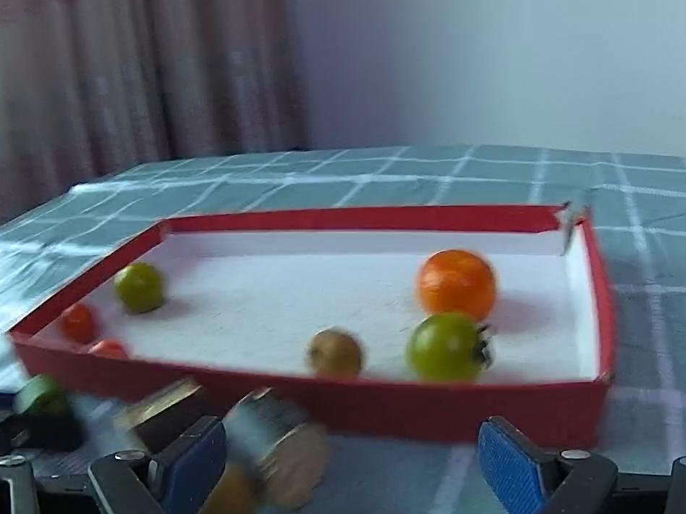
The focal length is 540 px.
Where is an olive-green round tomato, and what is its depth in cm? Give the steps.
Pixel: (449, 345)
Edge pixels: (407, 346), (486, 346)
Apparent size = 486 - 407 = 79 px
Physical size ~ 3.5 cm
Distance = focal length * physical size / apparent size = 540 * 3.5 / 79 = 23.9 cm
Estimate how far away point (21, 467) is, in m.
0.082
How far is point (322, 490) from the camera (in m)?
0.198
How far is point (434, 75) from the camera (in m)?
1.183
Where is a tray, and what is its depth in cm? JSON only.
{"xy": [256, 283], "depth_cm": 36.3}
